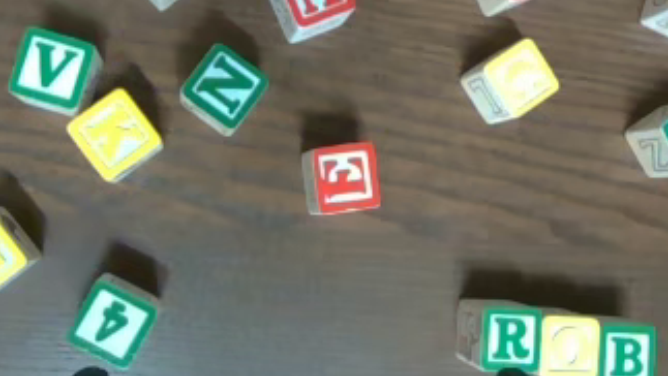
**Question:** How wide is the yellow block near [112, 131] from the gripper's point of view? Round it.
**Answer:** approx. 3 centimetres

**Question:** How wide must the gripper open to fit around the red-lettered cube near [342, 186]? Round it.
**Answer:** approx. 3 centimetres

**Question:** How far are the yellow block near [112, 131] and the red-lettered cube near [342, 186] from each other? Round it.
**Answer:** approx. 10 centimetres

